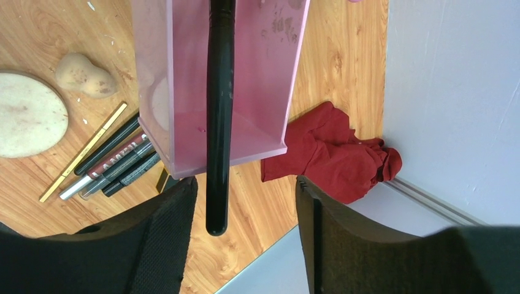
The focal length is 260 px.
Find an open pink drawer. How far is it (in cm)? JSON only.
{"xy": [263, 73], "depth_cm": 17.1}
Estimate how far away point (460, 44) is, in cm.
46.0
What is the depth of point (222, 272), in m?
0.58
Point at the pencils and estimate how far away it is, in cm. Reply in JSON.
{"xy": [113, 159], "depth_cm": 33.3}
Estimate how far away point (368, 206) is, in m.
0.76
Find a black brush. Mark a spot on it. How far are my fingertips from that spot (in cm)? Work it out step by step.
Where the fingertips would meet: at (247, 180), depth: about 14.9 cm
Black brush: at (216, 123), depth: about 11.9 cm
Ahead = object depth - fingertip depth = 11.9 - 14.9 = -3.0 cm
Right of the fingertips: about -1.2 cm
Down from the fingertips: about -2.9 cm
Total distance = sqrt(ahead^2 + right^2 + down^2) = sqrt((-3.0)^2 + (-1.2)^2 + (-2.9)^2) = 4.3 cm
